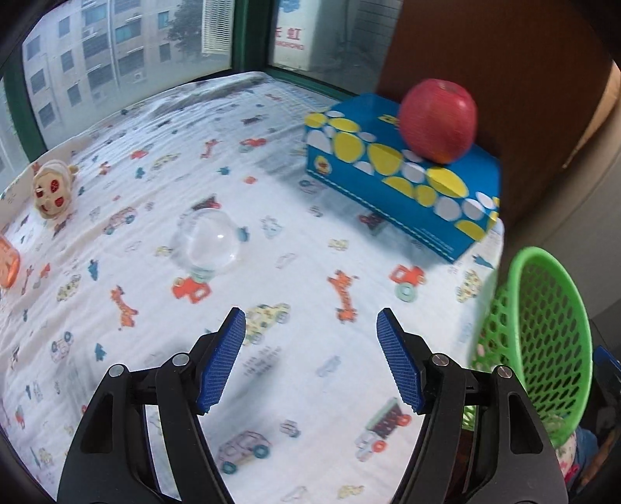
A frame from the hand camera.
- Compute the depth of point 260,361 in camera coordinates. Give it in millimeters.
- 175 mm
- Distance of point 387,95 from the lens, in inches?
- 12.0 in
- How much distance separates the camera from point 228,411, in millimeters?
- 148 mm
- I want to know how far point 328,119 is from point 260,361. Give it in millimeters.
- 244 mm
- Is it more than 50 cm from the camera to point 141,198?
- no
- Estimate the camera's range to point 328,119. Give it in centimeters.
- 23.1 cm
